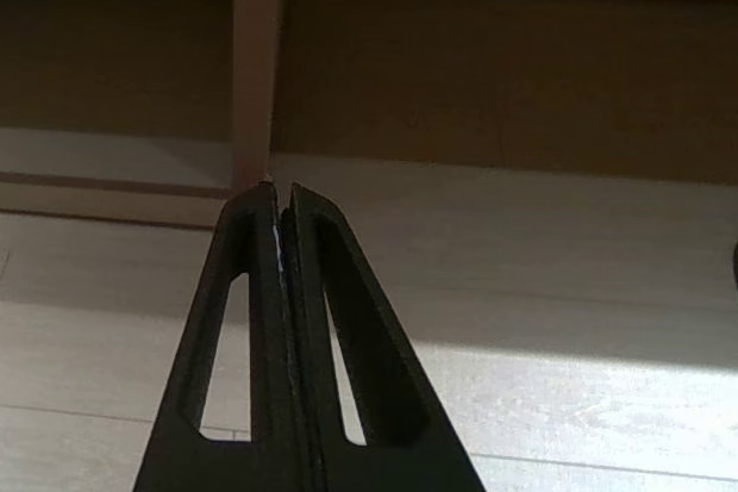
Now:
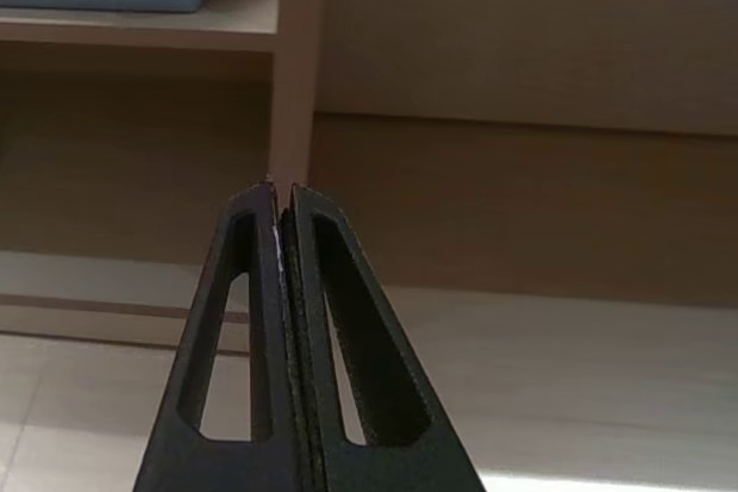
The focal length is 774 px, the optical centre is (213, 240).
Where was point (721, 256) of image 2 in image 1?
[712, 129]
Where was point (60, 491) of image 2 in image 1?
[29, 365]
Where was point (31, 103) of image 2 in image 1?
out of view
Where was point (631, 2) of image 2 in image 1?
out of view
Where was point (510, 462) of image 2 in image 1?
[477, 338]
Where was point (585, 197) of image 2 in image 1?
[577, 66]
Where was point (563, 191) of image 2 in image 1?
[555, 59]
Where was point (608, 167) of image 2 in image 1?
[605, 34]
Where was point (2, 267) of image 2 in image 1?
out of view
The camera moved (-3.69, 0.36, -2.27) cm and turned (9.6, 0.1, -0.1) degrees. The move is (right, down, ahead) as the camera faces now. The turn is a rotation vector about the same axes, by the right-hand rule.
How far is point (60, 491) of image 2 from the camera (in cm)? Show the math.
Same point in image 1: (29, 365)
Lens distortion: small
Without the rotation = (29, 365) rotated by (-9.6, -0.1, 0.1) degrees = (19, 503)
Disparity in x = 19 - 60 = -41 px
Pixels from centre = 19 - 213 = -194 px
Depth = (focal length × move right - pixels from centre × move ahead) / disparity = (774 × (-3.69) - (-194) × (-2.27)) / (-41) = (-2856.06 - 440.38) / (-41) = -3296.44 / (-41) = 80.4 cm
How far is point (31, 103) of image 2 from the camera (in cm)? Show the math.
Same point in image 1: out of view, so can't triangulate
Depth by eye ≈ 121.3 cm
